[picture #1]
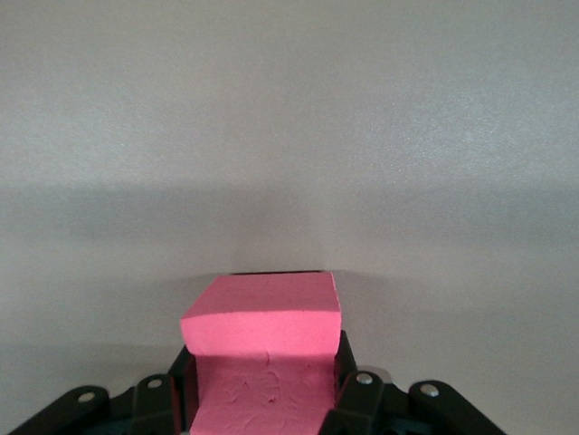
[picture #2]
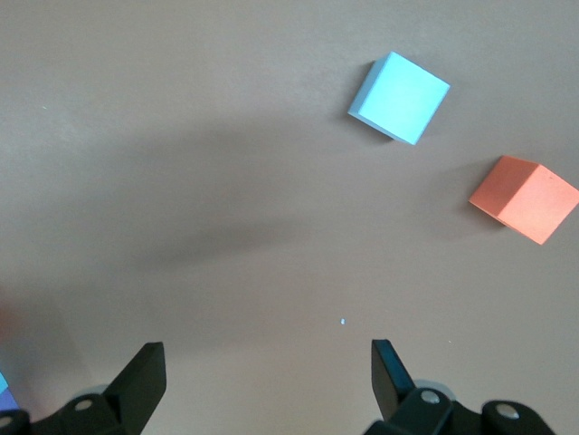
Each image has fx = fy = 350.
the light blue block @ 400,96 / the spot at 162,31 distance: 9.3 inches.
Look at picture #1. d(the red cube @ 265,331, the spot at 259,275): 2.0 inches.
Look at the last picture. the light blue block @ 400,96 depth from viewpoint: 12.1 inches.
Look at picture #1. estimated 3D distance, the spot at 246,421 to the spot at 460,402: 2.9 inches.
